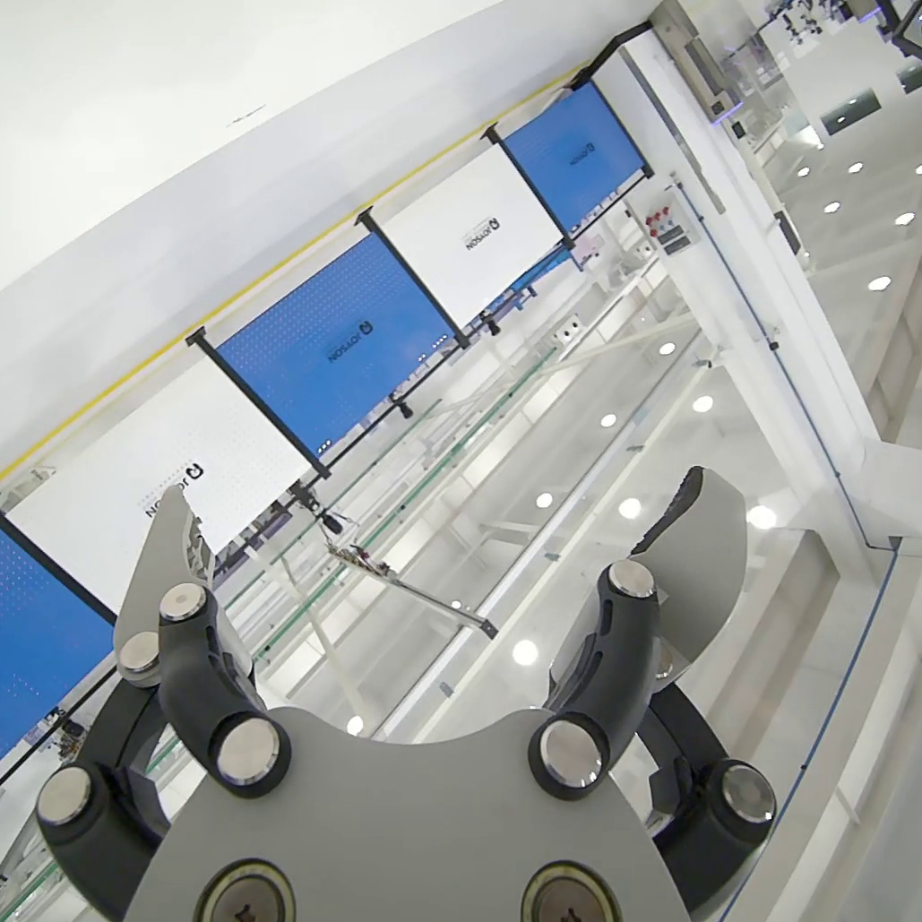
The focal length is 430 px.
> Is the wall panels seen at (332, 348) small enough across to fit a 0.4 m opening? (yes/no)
No.
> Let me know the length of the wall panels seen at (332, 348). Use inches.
43.2 in.
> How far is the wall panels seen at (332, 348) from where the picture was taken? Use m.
2.456 m.
